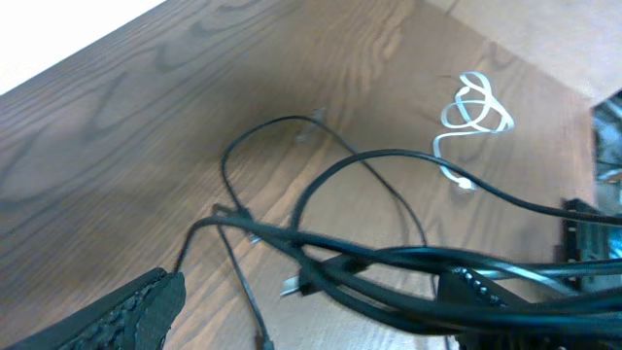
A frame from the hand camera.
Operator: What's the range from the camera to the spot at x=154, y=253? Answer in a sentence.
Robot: That's 0.322 m.
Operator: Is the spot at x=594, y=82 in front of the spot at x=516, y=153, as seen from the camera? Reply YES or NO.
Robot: NO.
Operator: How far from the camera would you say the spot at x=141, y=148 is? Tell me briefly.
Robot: 0.372 m or so.
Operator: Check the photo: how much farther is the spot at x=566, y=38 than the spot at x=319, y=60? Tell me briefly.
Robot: By about 0.143 m.
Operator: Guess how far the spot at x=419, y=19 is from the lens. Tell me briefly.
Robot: 0.683 m or so.
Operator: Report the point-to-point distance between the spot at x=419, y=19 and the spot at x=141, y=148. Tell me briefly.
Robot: approx 0.616 m
